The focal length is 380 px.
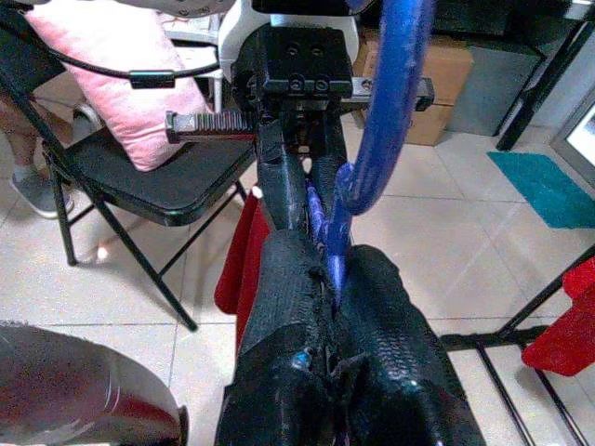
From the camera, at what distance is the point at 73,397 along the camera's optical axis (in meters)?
0.310

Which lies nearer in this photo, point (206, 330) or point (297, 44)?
point (297, 44)

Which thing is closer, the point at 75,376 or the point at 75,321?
the point at 75,376

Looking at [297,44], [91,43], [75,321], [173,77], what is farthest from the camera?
[75,321]

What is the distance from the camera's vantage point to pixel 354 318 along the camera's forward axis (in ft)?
0.221

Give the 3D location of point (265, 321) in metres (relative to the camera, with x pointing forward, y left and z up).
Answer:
(0.065, 0.005, -0.018)

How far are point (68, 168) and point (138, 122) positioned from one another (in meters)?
0.166

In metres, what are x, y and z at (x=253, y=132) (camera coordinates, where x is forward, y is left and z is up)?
(0.182, 0.020, 0.042)

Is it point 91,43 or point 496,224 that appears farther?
point 496,224

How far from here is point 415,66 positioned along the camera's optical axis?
2.13 inches

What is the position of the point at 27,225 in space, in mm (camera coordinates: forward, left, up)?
(1117, 793, -21)

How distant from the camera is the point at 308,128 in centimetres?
16.0

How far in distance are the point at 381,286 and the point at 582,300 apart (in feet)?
2.536

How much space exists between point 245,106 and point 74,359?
0.900ft

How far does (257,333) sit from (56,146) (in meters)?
0.825

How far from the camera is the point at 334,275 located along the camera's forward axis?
0.256 feet

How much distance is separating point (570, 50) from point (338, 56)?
1.523 m

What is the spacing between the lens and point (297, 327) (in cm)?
6.2

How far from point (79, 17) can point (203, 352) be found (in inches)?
29.53

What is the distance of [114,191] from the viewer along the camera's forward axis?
805 mm

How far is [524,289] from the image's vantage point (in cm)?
103.7

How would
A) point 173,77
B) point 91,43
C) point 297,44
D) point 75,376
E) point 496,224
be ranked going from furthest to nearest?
point 496,224, point 91,43, point 75,376, point 173,77, point 297,44

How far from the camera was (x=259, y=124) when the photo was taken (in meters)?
0.160
